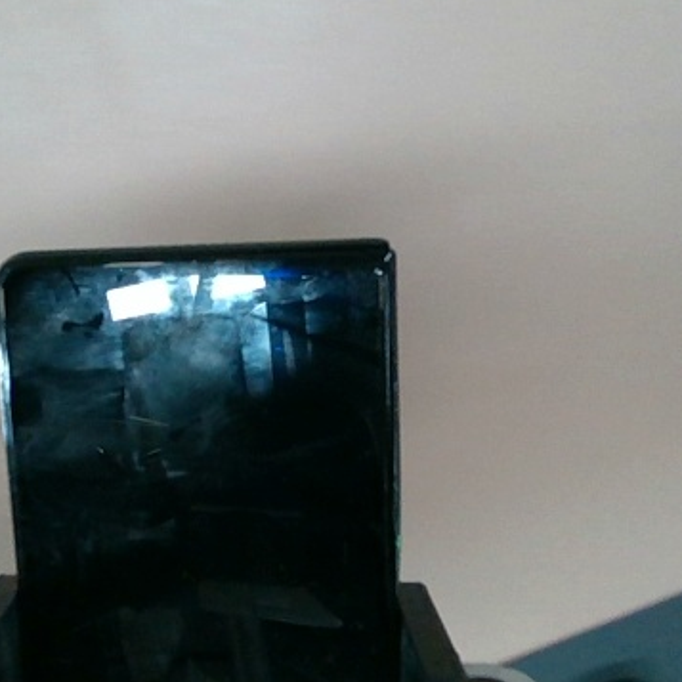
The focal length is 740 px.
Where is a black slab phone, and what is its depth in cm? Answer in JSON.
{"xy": [199, 396], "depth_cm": 12.9}
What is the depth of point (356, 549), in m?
0.130
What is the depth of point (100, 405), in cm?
12.9
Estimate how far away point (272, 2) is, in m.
0.324
